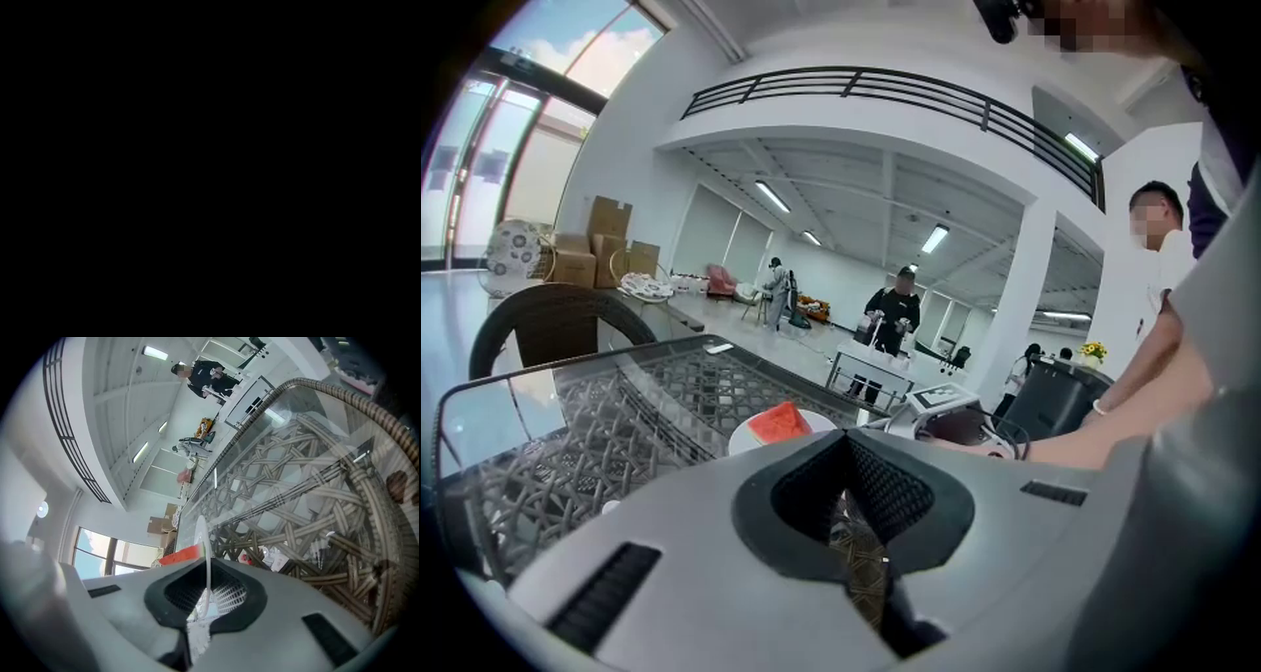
Out of the slice at pixel (779, 424) and the point at (749, 296), the one further from the camera is the point at (749, 296).
Ranking the point at (716, 191) and the point at (988, 221) by depth, the farther comes out as the point at (716, 191).
From where the picture was taken, the point at (868, 374) is about 1.53 m away.
The depth of the point at (724, 282) is 4.19 m.
The slice at pixel (779, 424) and the point at (701, 170) sit about 4.67 m from each other.
